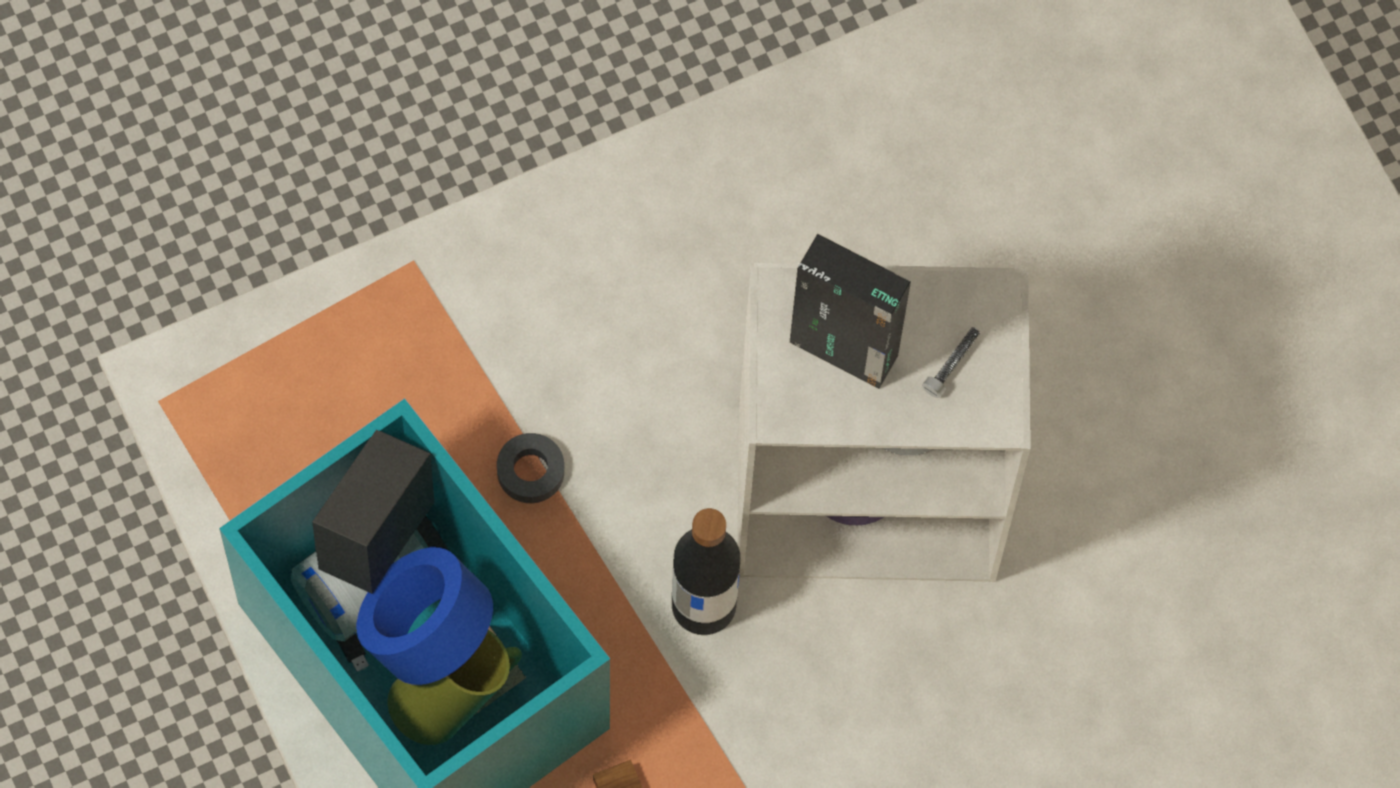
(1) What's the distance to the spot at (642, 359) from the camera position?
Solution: 4.25 m
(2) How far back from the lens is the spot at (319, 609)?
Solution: 4.08 m
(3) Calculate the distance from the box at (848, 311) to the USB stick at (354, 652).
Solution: 0.67 m
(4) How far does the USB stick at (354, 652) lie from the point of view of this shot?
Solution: 4.13 m
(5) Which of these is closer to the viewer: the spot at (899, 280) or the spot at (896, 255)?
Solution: The spot at (899, 280)
